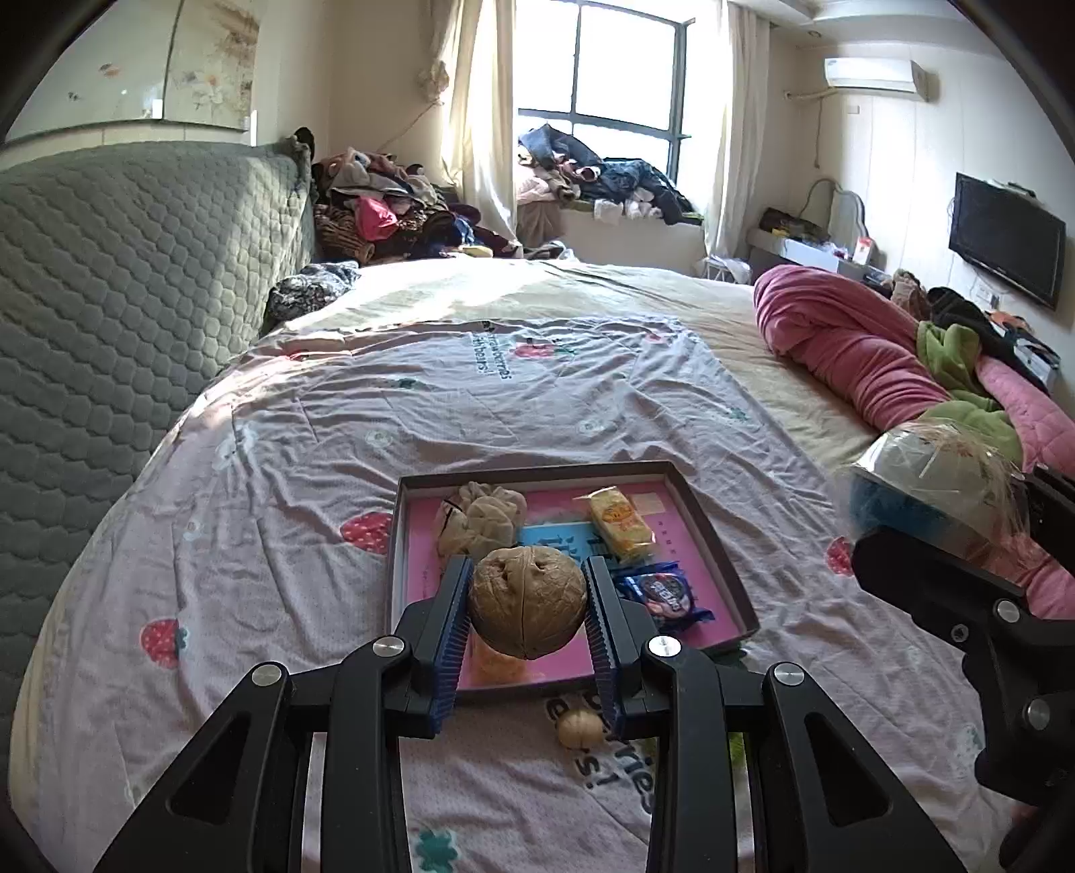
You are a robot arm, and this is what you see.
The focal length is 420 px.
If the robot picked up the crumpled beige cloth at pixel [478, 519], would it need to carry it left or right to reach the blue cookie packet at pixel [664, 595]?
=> right
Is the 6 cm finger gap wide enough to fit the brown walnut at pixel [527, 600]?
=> Yes
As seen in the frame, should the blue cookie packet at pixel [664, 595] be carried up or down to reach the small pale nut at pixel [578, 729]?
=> down
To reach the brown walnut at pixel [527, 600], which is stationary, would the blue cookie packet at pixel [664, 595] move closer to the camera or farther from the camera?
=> closer
